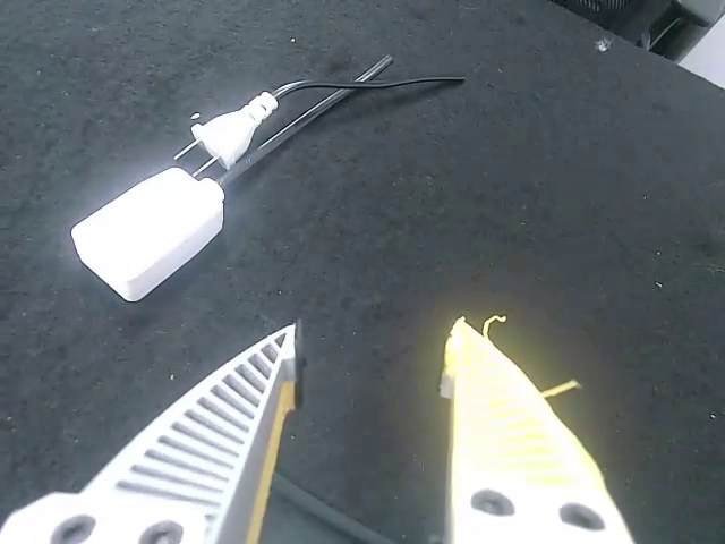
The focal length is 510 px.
Input: Find out if the point at [18, 164] is farther than 30 centimetres from the camera
Reply YES or NO.
Output: NO.
Input: Camera distance of the point at [68, 393], in cm?
Output: 17.3
Input: distance from camera to the point at [137, 432], in cm?
Output: 17.2
Input: Is it the point at [121, 515] or the point at [421, 425] that's closer to the camera?
Output: point at [121, 515]
Input: Tell me if the point at [590, 415] is farther away than the point at [129, 19]. Reply YES or NO.
Output: NO.
Input: The point at [421, 425] is how far from the point at [590, 415], in cm?
Output: 7.5
Input: How far is the point at [18, 164] located from the point at [121, 515], in cm?
Output: 19.6
Input: The point at [129, 19] to the point at [137, 432], how far, in cm?
Output: 22.1
